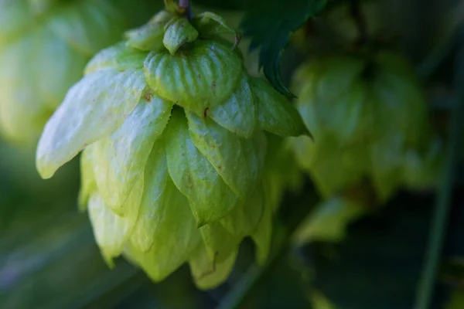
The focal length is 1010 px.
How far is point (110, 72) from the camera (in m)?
0.15
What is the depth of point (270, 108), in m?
0.14
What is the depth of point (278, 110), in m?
0.14
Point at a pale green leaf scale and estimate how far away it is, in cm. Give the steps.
Position in the image: (128, 150)
Opposite edges: (104, 199), (158, 97)
Apparent span = √((158 - 104)² + (199 - 97)²) = 115 px
Real span ≈ 1.6 cm
Distance = focal length · real span / apparent span = 1010 · 1.6 / 115 = 14.1 cm
